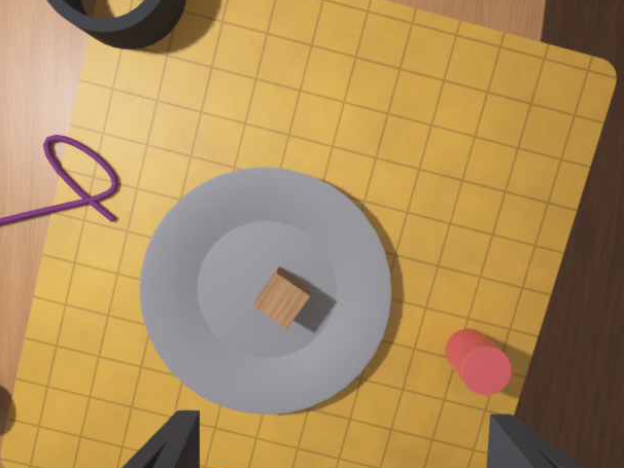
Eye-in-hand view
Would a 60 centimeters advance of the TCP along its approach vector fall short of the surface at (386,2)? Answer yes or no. no
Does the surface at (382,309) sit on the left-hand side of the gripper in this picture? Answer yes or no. no
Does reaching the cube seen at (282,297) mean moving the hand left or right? left
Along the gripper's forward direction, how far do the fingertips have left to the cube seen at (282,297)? roughly 27.6 centimeters
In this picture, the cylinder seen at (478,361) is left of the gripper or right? right
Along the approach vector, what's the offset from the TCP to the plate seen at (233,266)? roughly 30.9 centimeters
